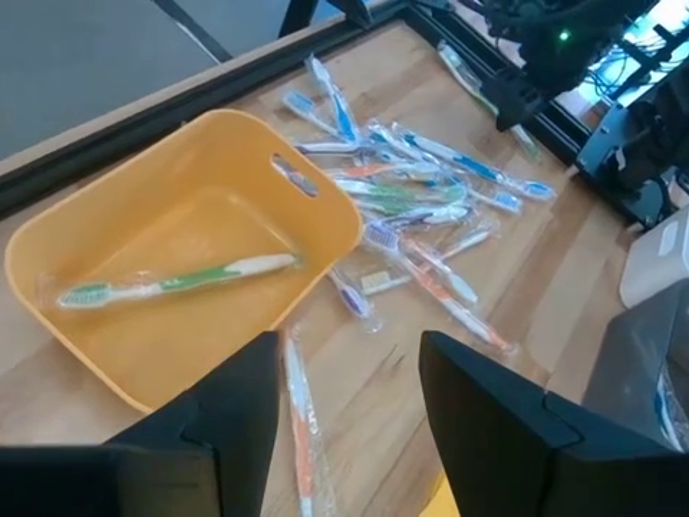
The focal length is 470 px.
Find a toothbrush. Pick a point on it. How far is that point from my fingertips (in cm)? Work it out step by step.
Where the fingertips would meet: at (359, 344), depth ≈ 11.0 cm
Toothbrush: at (91, 295), depth ≈ 29.8 cm
Ahead = object depth - fingertip depth = 29.8 - 11.0 = 18.8 cm
Right of the fingertips ≈ -15.5 cm
Down from the fingertips ≈ 0.2 cm
Straight-line distance = √(ahead² + right² + down²) = √(18.8² + (-15.5)² + 0.2²) = 24.4 cm
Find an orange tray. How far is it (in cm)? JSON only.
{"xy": [195, 207], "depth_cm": 38.6}
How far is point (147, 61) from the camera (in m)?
1.64
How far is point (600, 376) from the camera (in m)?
0.45
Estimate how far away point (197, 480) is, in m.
0.05
